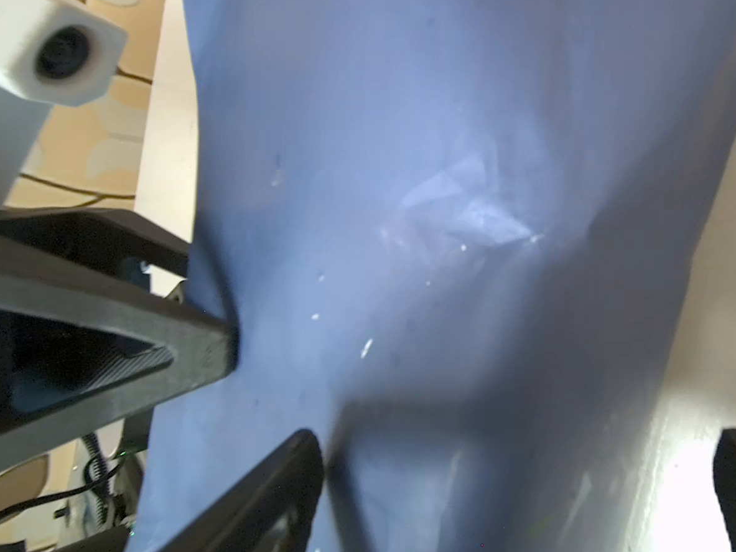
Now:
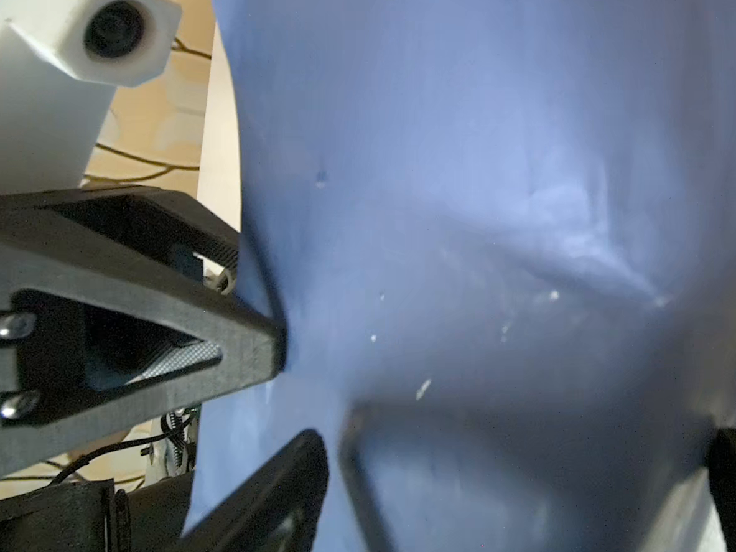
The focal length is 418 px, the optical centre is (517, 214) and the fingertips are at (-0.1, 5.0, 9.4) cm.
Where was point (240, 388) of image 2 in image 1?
[192, 388]
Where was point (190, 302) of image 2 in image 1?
[139, 307]
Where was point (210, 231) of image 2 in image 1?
[162, 242]
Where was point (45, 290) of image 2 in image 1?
out of view
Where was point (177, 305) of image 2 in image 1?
[125, 310]
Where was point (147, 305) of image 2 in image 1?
[92, 312]
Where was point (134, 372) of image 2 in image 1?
[73, 386]
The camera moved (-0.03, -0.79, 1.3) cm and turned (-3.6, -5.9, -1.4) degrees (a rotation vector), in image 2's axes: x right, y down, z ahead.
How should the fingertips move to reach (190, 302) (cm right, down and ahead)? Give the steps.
Match in image 1: (139, 307)
Lens distortion: small
Without the rotation = (139, 307) rotated by (3.6, 5.9, 1.4) degrees = (213, 266)
Shift in y = 266 - 302 = -36 px
Pixels from centre = 266 - 214 = 52 px
Depth = (focal length * move down - pixels from centre * move ahead) / shift = (418 * (-0.79) - 52 * 1.3) / (-36) = (-330.22 - 67.6) / (-36) = -397.82 / (-36) = 11.1 cm
Right of the camera: about -8.8 cm
Down from the camera: about 2.2 cm
From the fingertips = (right, down, depth) - fingertips = (-8.8, 2.2, 11.1) - (-0.1, 5.0, 9.4) = (-8.7, -2.8, 1.7) cm
Is that point where the fingertips would close? no
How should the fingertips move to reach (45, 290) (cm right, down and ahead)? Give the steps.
Match in image 1: out of view, so can't triangulate
Depth by eye: about 11.6 cm
Right of the camera = (x - centre x) * depth / focal length = (45 - 517) * 11.6 / 418 = -13.1 cm
Down from the camera = (y - centre y) * depth / focal length = (290 - 214) * 11.6 / 418 = 2.1 cm
From the fingertips = (right, down, depth) - fingertips = (-13.1, 2.1, 11.6) - (-0.1, 5.0, 9.4) = (-13.0, -2.9, 2.2) cm
Is that point where the fingertips would close? no
